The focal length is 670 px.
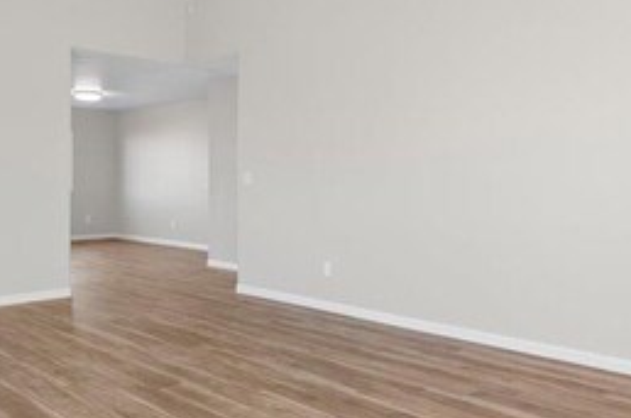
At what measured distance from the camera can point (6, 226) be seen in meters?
5.88

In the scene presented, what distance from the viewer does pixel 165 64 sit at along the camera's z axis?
683 centimetres

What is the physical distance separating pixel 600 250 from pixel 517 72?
128cm

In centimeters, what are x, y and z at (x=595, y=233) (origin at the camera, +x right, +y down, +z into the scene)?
(174, 14, 410)

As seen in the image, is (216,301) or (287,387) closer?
(287,387)

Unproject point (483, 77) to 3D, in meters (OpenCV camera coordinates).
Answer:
(1.17, -0.93, 4.58)

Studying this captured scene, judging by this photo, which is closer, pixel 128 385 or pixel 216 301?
pixel 128 385

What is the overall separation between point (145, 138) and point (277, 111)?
603 cm

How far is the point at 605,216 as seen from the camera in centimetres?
406

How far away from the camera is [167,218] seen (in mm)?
10984

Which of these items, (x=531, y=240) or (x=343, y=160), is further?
(x=343, y=160)

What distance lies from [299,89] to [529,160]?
7.33ft

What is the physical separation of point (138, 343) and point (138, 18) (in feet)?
10.8

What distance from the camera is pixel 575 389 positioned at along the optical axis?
3.73m

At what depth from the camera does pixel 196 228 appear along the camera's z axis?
10348mm

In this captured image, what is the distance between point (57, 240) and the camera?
6203 mm

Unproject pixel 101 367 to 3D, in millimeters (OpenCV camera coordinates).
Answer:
(-1267, 932, 4141)

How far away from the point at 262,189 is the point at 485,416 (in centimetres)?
334

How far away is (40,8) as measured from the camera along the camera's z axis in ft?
19.2

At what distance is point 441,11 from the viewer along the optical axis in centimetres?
476

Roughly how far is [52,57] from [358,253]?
10.5 feet

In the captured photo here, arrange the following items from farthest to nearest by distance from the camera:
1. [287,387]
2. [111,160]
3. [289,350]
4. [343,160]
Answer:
1. [111,160]
2. [343,160]
3. [289,350]
4. [287,387]

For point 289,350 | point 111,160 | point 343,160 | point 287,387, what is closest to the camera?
point 287,387
